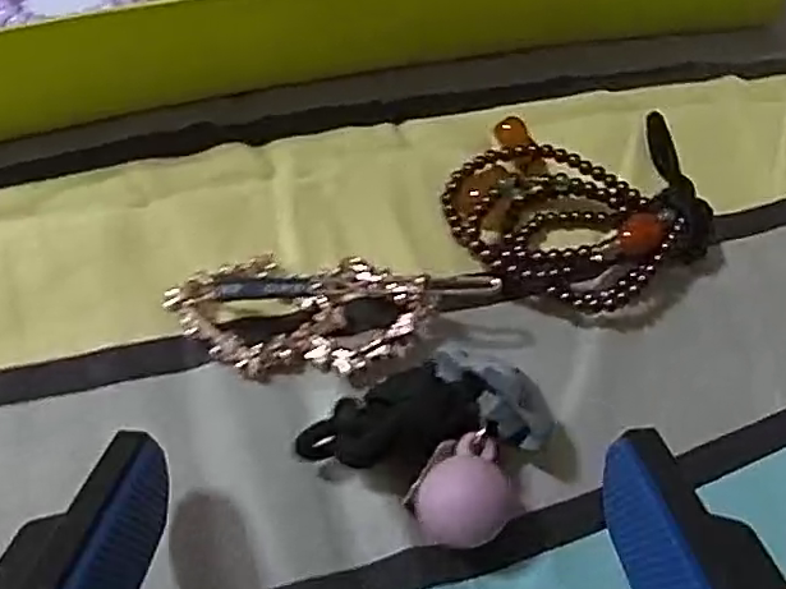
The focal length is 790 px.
(1) To push the gold hair clip toward the pink ball, which side of the gold hair clip does my hand go on, right or left, from the camera's view?
A) left
B) right
Solution: A
(2) Hauling the gold hair clip over to the pink ball, which side of the gold hair clip is the trailing side, left or right?
A) right
B) left
Solution: B
(3) If you crop this photo a little at a time from the top edge, which of the gold hair clip or the pink ball gets cut off first?
A) the gold hair clip
B) the pink ball
Solution: A
(4) Reading the picture as a north-up map, is the gold hair clip further north than the pink ball?
A) yes
B) no
Solution: A
